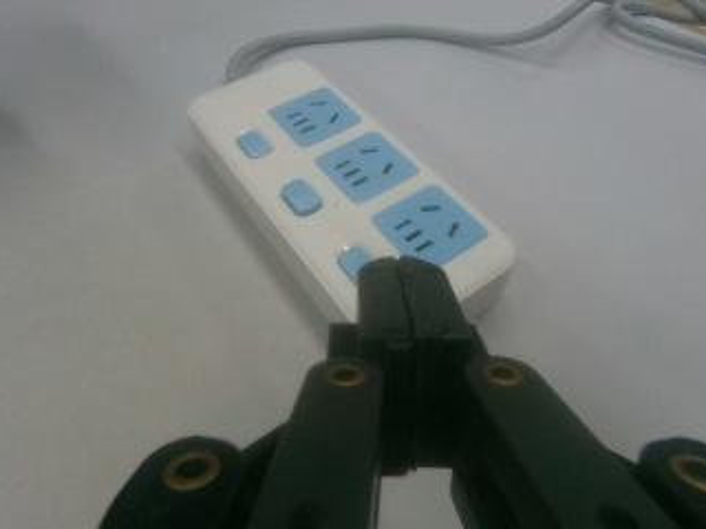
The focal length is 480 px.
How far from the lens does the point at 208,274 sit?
212mm

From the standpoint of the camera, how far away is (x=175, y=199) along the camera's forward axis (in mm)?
238

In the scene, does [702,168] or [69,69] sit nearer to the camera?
[702,168]

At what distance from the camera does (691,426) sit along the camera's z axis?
6.82 inches

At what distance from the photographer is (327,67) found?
0.984 ft

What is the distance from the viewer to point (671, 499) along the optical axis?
5.3cm

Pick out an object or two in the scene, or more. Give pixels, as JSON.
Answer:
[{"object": "button", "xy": [351, 263]}]

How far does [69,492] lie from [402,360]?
0.15 meters

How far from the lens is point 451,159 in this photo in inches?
9.94

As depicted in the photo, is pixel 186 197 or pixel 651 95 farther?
pixel 651 95

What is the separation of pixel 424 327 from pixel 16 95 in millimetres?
316

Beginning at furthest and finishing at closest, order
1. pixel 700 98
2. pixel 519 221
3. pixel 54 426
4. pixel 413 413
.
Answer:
pixel 700 98 → pixel 519 221 → pixel 54 426 → pixel 413 413

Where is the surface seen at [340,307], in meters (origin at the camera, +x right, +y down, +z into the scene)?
(-0.004, 0.015, 0.170)

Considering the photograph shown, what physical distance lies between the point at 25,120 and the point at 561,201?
0.30 m

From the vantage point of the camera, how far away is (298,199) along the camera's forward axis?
0.20 m

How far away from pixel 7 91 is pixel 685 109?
402mm

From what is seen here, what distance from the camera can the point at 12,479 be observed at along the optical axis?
0.17 m

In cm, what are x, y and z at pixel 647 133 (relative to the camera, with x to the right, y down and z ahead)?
(16.3, -7.3, 26.3)
